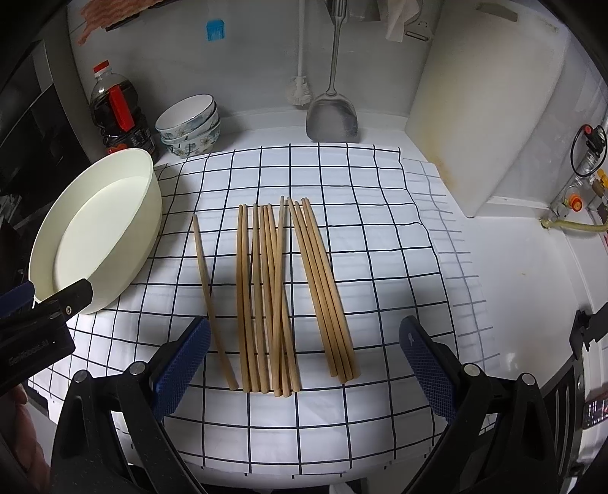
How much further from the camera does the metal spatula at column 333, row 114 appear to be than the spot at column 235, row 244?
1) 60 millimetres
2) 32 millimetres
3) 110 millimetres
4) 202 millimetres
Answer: 1
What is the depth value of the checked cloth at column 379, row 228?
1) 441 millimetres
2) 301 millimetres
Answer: 2
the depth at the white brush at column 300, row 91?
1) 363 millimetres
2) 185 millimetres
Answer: 1
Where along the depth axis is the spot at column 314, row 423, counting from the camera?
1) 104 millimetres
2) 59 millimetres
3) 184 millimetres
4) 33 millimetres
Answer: 3
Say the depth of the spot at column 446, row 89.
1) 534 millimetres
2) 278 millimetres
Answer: 2
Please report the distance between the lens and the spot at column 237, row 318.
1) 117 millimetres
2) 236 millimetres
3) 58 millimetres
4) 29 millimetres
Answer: 2
